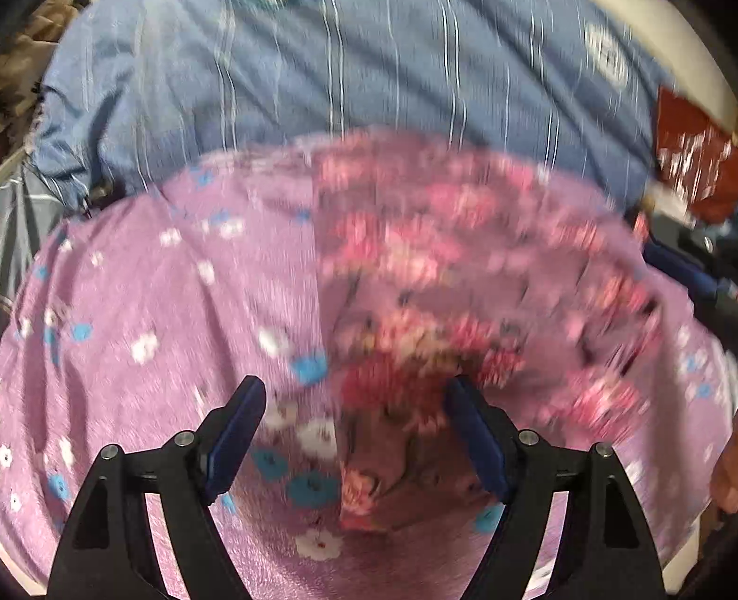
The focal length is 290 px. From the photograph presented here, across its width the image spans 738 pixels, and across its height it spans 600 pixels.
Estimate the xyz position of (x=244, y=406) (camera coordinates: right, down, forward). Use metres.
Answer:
(-0.041, 0.035, 0.084)

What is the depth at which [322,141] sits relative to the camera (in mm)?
290

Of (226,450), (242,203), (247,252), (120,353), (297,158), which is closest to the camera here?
(226,450)

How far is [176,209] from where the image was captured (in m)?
0.249

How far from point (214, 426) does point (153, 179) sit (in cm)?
40.1

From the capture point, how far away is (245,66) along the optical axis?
237mm

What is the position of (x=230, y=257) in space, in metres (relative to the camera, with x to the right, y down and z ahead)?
(-0.102, -0.032, 0.195)

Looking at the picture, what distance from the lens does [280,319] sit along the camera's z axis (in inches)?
6.36

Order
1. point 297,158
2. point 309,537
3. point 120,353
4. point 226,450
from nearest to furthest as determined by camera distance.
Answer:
1. point 226,450
2. point 309,537
3. point 120,353
4. point 297,158

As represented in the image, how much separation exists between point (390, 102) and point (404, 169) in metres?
0.136

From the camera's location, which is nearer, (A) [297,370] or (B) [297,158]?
(A) [297,370]

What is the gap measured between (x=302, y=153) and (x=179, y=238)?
0.536 feet

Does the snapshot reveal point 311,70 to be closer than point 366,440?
No

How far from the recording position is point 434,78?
0.268 metres

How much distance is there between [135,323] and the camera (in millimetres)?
156

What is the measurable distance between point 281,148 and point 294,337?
0.826 ft

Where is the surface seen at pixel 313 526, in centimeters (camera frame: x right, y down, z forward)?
(-2.3, 10.0, 9.7)

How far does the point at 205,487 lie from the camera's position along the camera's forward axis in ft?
0.175

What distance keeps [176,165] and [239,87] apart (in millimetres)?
136

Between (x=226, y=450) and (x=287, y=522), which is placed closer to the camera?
(x=226, y=450)

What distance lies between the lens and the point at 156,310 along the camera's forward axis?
16.2cm

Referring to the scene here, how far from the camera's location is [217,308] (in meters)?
0.162

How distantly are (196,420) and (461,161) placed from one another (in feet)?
0.981
